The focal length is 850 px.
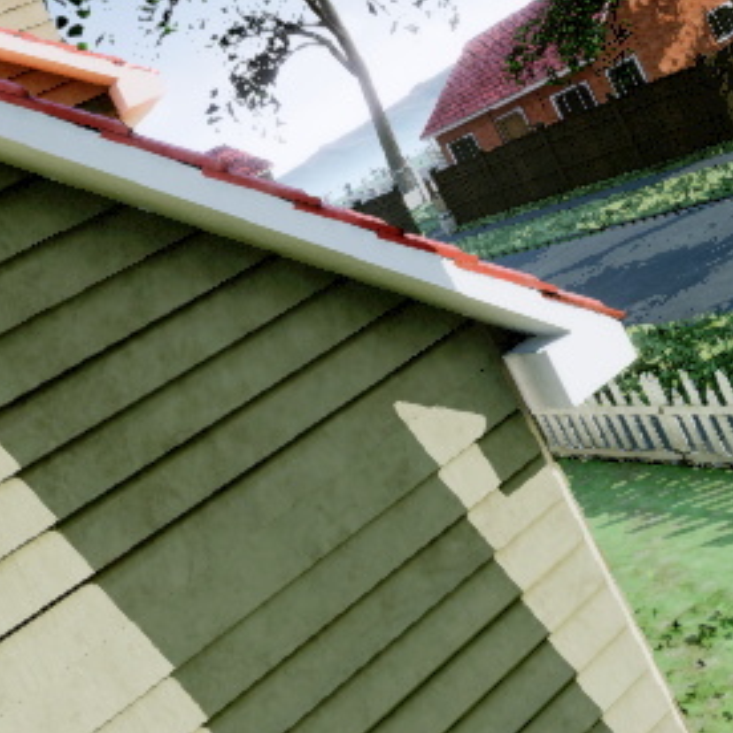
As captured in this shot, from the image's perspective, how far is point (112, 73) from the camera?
813 cm

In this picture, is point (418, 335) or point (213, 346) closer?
point (213, 346)

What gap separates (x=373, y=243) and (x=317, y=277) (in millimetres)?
335

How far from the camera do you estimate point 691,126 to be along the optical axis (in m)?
26.4

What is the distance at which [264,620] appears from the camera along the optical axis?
3.65 m

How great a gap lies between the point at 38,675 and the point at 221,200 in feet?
6.42

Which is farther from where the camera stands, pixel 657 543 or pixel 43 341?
pixel 657 543

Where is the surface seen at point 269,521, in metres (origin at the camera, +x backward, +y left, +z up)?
(-3.69, 0.44, -0.65)

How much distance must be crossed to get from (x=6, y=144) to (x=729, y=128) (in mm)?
26047

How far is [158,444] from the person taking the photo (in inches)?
135

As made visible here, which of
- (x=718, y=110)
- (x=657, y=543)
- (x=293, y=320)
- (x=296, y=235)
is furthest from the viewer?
(x=718, y=110)

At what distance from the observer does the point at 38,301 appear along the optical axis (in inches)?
126

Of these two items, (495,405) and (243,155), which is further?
(243,155)

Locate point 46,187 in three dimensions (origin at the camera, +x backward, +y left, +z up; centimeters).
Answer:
(-323, 130, 73)

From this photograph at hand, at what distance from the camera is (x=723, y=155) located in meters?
24.9

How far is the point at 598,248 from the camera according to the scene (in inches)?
868

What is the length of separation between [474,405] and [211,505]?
1423 mm

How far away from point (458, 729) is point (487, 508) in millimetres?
990

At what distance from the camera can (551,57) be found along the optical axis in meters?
36.4

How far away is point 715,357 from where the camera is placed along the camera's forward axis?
1260 centimetres

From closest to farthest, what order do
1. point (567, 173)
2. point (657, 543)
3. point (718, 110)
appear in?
1. point (657, 543)
2. point (718, 110)
3. point (567, 173)

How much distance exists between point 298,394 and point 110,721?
1.52 metres

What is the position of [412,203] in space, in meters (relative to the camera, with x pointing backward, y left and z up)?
(-52.63, -2.54, 10.13)
